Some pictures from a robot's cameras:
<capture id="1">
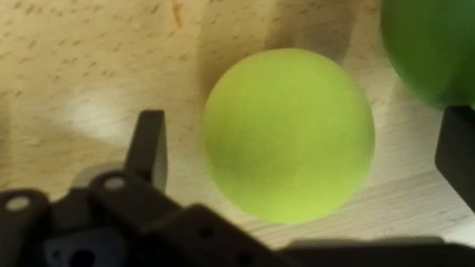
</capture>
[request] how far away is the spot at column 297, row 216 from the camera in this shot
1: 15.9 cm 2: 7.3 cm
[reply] 1
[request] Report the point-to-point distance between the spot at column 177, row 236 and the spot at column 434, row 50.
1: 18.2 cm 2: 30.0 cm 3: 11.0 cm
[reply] 3
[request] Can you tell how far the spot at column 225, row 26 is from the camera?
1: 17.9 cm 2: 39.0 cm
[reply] 1
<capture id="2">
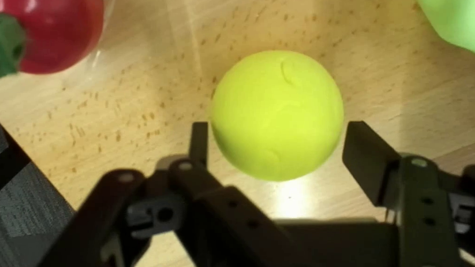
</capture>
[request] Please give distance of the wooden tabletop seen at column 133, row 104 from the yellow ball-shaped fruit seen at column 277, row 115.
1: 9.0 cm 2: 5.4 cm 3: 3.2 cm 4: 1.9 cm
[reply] 1
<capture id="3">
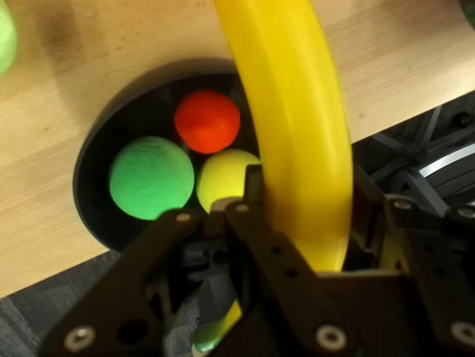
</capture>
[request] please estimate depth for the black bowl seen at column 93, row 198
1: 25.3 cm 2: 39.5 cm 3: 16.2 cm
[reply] 1
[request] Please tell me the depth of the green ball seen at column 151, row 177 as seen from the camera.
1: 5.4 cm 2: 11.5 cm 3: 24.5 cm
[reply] 3
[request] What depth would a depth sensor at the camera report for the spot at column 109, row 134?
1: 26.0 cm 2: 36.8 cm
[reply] 1
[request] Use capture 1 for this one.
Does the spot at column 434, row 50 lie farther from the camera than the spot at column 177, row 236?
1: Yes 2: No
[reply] 1
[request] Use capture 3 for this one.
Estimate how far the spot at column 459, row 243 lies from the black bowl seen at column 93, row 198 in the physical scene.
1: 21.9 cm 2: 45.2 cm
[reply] 1
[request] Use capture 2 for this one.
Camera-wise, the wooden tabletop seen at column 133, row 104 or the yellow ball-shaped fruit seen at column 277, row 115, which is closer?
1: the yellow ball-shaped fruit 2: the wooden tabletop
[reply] 1
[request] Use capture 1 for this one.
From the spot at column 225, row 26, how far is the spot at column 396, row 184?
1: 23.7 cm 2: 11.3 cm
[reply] 2
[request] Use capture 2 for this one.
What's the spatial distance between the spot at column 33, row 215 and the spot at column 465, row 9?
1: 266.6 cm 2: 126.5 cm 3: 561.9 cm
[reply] 2
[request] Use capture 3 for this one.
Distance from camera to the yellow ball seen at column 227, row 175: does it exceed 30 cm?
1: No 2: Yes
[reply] 1
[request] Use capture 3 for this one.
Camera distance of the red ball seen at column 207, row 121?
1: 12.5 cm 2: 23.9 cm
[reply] 2
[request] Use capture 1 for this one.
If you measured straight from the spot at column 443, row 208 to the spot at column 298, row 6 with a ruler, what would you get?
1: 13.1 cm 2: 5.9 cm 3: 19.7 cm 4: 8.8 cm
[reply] 1
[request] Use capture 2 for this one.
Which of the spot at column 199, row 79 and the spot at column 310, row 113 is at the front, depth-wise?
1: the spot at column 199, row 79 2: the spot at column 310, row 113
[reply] 2
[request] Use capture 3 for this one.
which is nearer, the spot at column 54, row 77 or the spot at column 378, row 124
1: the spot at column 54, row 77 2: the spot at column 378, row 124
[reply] 1
